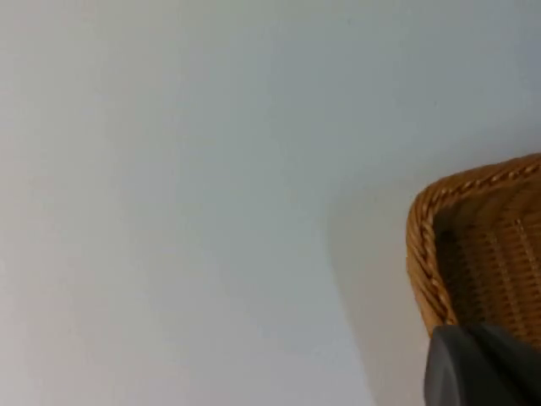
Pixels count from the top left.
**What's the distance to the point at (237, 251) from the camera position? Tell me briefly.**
About 34.9 cm from the camera.

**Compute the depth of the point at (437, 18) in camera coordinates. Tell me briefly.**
About 40.0 cm.

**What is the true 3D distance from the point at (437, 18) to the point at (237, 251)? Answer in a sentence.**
I get 23.6 cm.

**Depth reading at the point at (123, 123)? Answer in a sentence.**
I'd say 34.3 cm.

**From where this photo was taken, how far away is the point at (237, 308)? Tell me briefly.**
34.4 cm from the camera.

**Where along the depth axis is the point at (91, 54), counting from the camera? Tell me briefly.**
34.3 cm or so.

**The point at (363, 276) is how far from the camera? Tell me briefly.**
Somewhere near 36.2 cm.

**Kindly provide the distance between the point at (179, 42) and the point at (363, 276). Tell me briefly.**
roughly 20.4 cm

